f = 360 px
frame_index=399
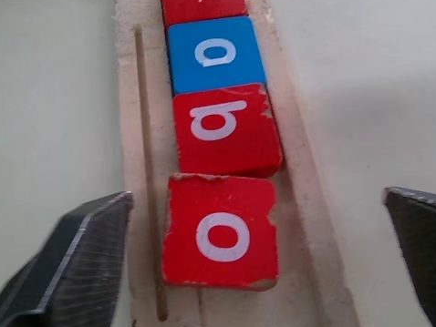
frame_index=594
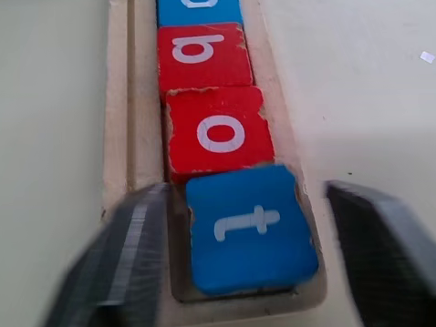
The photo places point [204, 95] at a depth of 11.4 cm.
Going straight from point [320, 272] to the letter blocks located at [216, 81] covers 6.6 cm.
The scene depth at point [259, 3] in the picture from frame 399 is 14.5 cm.
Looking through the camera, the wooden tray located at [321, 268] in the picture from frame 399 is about 9.7 cm away.
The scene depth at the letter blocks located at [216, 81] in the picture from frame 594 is 11.7 cm.
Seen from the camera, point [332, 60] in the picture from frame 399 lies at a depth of 14.1 cm.
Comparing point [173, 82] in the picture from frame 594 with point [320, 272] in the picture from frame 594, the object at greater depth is point [173, 82] in the picture from frame 594.
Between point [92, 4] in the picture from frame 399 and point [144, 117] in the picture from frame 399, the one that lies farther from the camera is point [92, 4] in the picture from frame 399.
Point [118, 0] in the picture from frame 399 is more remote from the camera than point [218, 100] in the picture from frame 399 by 2.7 cm.
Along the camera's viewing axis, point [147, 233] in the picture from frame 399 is 10.3 cm out.
